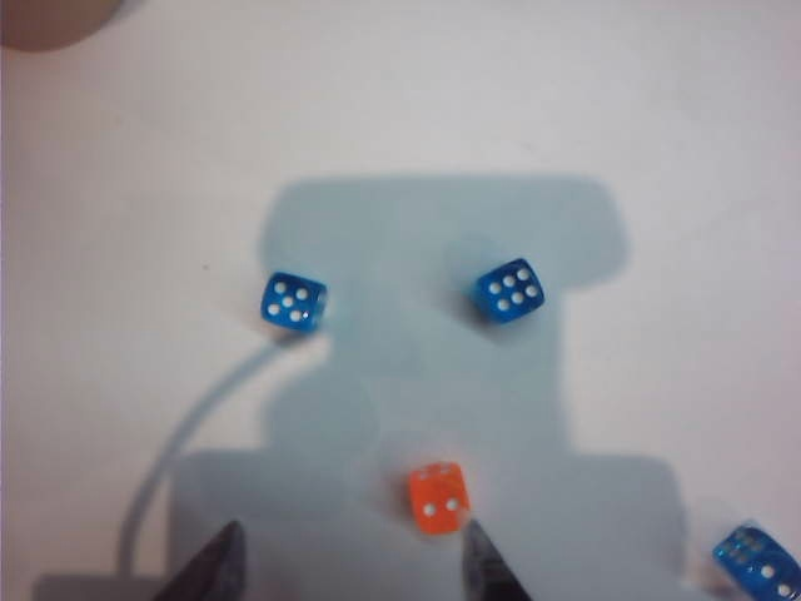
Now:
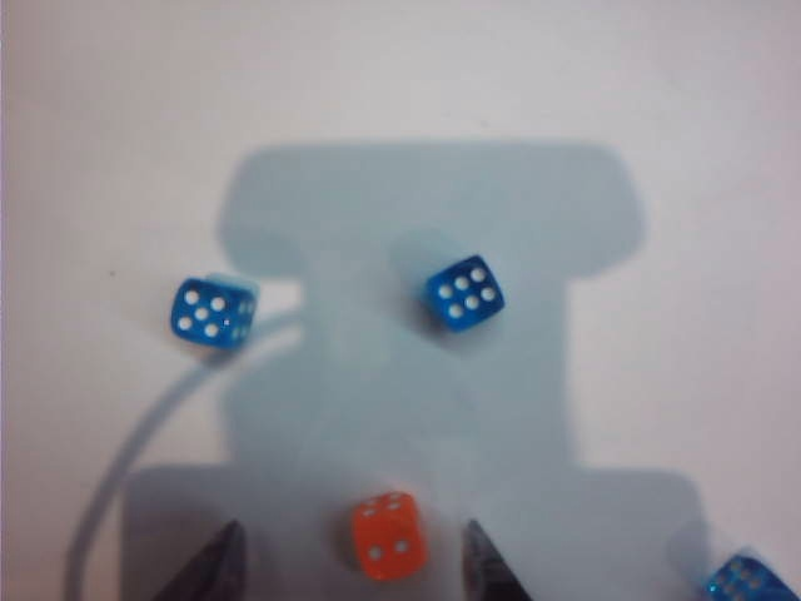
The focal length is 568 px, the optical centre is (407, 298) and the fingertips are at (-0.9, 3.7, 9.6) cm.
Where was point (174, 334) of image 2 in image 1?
[263, 319]
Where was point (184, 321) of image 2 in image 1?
[273, 307]
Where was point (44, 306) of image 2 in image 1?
[146, 294]
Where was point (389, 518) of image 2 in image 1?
[441, 482]
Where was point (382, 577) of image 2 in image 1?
[433, 530]
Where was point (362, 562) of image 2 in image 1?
[418, 516]
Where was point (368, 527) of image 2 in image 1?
[423, 488]
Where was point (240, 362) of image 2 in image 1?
[313, 346]
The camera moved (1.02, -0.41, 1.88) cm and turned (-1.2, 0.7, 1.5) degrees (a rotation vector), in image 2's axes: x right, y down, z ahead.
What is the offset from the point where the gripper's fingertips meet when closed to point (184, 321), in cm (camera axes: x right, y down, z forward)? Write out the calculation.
Same point in image 1: (273, 307)
Lens distortion: small
With the camera's turn undone = (273, 307) rotated by (1.2, -0.7, -1.5) degrees = (266, 299)
Parallax in x = 266 - 184 = 82 px
Pixels from centre = 266 - 407 = -141 px
Depth = (focal length * move right - pixels from centre * move ahead) / parallax = (568 * 1.02 - (-141) * 1.88) / 82 = (579.36 - (-265.08)) / 82 = 844.44 / 82 = 10.3 cm
Right of the camera = (x - centre x) * depth / focal length = (184 - 407) * 10.3 / 568 = -4.0 cm
Down from the camera = (y - centre y) * depth / focal length = (321 - 298) * 10.3 / 568 = 0.4 cm
From the fingertips = (right, down, depth) - fingertips = (-4.0, 0.4, 10.3) - (-0.9, 3.7, 9.6) = (-3.1, -3.3, 0.7) cm
Would the fingertips close on that exact spot? no
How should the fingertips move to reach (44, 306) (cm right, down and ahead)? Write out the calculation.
Same point in image 1: (146, 294)
Lens distortion: small
With the camera's turn undone = (146, 294) rotated by (1.2, -0.7, -1.5) degrees = (137, 289)
Parallax in x = 137 - 44 = 93 px
Pixels from centre = 137 - 407 = -270 px
Depth = (focal length * move right - pixels from centre * move ahead) / parallax = (568 * 1.02 - (-270) * 1.88) / 93 = (579.36 - (-507.6)) / 93 = 1086.96 / 93 = 11.7 cm
Right of the camera = (x - centre x) * depth / focal length = (44 - 407) * 11.7 / 568 = -7.5 cm
Down from the camera = (y - centre y) * depth / focal length = (306 - 298) * 11.7 / 568 = 0.2 cm
From the fingertips = (right, down, depth) - fingertips = (-7.5, 0.2, 11.7) - (-0.9, 3.7, 9.6) = (-6.6, -3.5, 2.1) cm
Would the fingertips close on that exact spot? no
